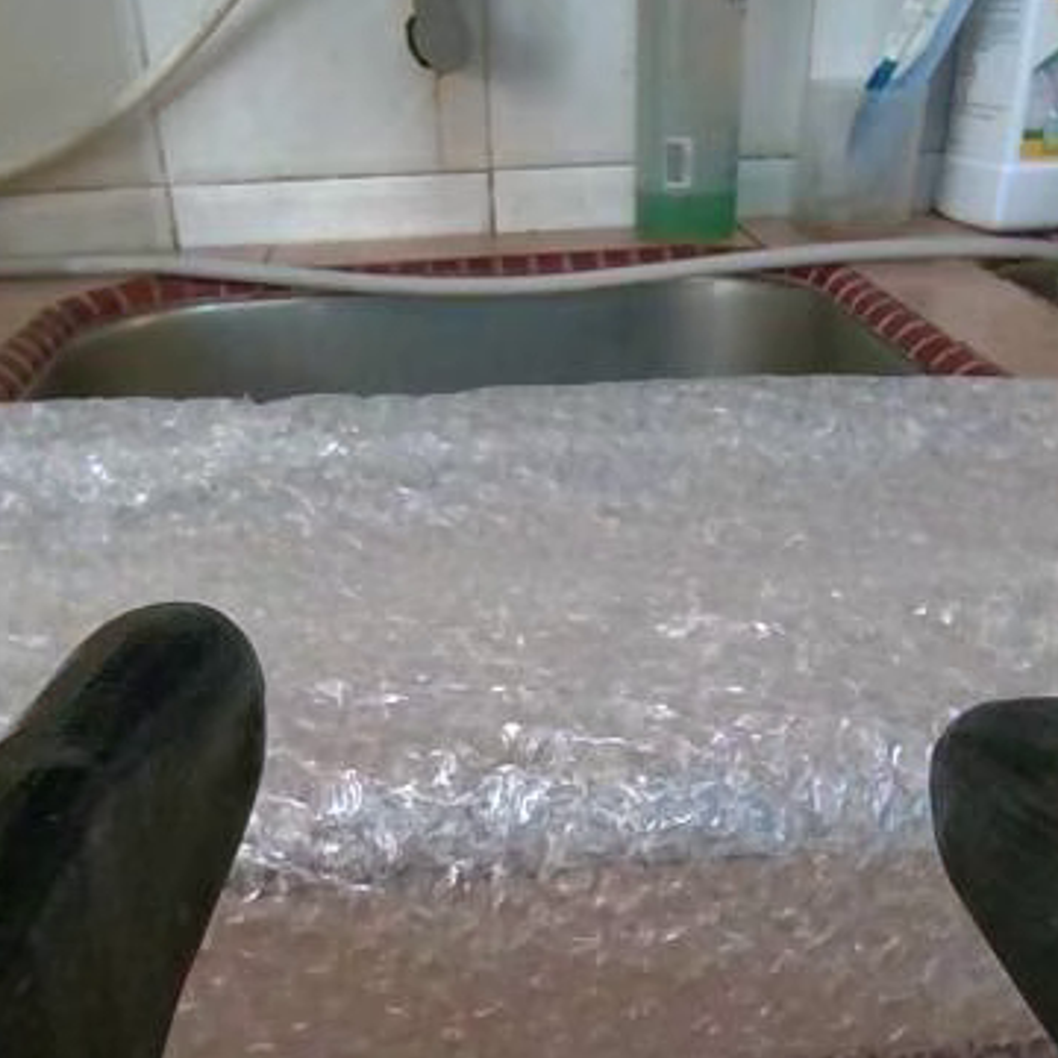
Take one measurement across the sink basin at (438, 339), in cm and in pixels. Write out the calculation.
Actual size ≈ 40.0 cm
Opposite edges: (58, 355), (863, 323)
Apparent size = √((863 - 58)² + (355 - 323)²) = 806 px
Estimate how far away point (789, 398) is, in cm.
34.0
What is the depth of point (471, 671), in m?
0.240
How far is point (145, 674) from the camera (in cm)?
9.1
